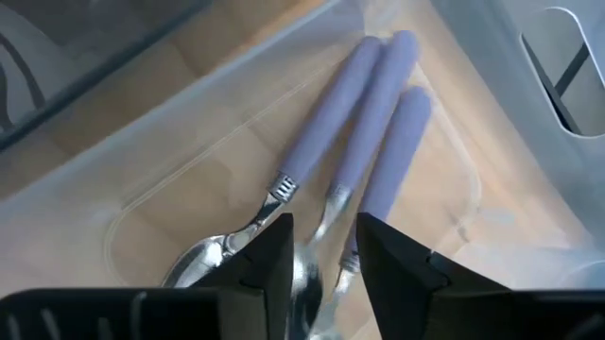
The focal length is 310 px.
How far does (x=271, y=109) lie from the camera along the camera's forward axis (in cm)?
13.8

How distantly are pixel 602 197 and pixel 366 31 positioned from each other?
217 millimetres

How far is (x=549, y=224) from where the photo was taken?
20.6cm

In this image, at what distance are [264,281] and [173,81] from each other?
0.10m

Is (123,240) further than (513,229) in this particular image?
No

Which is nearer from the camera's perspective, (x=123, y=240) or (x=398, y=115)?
(x=123, y=240)

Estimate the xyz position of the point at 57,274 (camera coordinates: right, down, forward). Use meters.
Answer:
(-0.087, 0.037, 0.108)

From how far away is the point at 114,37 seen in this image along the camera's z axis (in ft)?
0.38

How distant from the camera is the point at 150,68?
0.12 metres

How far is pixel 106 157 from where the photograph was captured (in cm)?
11.4

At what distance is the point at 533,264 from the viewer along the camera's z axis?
0.655ft

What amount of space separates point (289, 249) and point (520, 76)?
0.20 meters

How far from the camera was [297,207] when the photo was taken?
137 mm

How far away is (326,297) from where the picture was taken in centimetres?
14.2

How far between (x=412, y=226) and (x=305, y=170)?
2.86 inches

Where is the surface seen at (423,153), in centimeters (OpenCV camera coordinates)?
(6.8, -1.0, 16.8)

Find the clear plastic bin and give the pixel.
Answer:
[142, 212]

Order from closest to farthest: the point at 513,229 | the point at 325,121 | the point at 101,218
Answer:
the point at 101,218 < the point at 325,121 < the point at 513,229
